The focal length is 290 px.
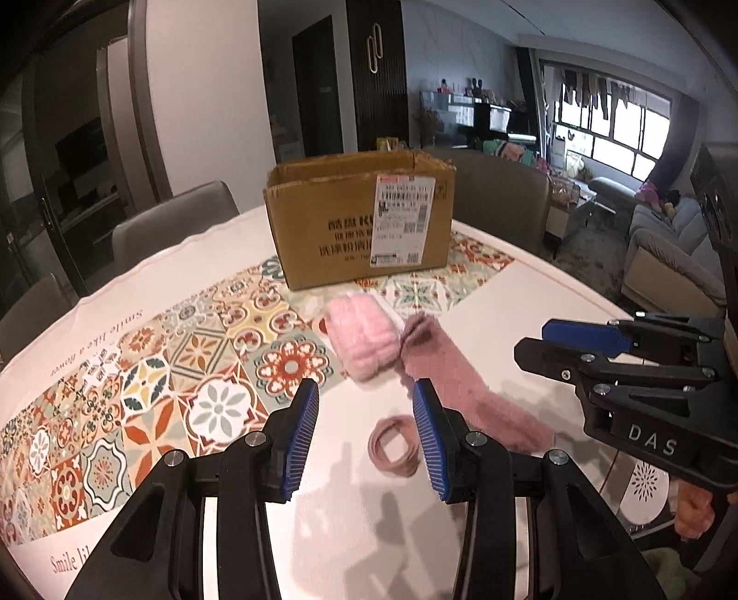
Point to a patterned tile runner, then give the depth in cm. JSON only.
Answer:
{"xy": [193, 370], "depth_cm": 28.2}

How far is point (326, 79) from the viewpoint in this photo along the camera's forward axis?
233.4 centimetres

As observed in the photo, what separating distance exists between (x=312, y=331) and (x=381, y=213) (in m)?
0.163

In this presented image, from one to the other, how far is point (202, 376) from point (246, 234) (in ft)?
1.239

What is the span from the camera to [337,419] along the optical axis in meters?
0.235

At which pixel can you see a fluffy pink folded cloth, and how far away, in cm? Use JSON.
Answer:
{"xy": [364, 339], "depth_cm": 24.6}

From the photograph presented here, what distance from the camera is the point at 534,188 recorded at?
1.517 feet

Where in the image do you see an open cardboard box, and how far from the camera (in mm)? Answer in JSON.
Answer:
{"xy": [360, 231], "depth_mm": 345}

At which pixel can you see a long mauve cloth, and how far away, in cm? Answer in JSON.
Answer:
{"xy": [461, 388], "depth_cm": 23.7}

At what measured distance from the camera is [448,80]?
2.558 m

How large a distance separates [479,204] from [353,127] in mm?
2372

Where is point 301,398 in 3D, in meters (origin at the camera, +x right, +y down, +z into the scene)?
(-0.026, 0.037, 0.100)

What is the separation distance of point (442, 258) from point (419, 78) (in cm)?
309.6

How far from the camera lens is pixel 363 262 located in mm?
377

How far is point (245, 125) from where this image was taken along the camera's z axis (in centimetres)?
116.4

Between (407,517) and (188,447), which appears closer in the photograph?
(407,517)

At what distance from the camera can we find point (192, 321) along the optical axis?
1.155 ft

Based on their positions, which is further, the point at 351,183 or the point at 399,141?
the point at 399,141

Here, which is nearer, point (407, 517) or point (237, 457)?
point (237, 457)

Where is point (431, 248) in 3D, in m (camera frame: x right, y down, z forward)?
(0.086, -0.072, 0.383)

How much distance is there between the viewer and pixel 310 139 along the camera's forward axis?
3.139 meters
